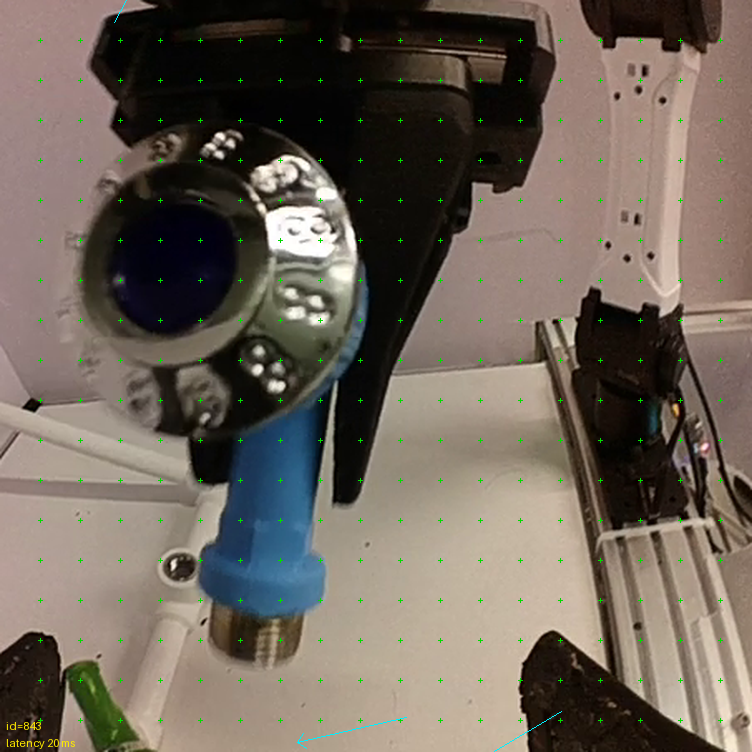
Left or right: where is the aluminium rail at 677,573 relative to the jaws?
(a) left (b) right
b
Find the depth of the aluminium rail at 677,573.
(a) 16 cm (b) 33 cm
b
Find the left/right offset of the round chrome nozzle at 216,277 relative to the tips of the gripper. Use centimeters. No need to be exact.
1 cm to the left
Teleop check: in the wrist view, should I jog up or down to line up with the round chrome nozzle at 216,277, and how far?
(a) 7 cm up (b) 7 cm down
a
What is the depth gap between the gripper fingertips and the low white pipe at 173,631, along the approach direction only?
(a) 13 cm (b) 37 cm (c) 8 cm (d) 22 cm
d
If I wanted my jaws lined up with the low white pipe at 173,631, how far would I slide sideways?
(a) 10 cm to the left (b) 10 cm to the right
a
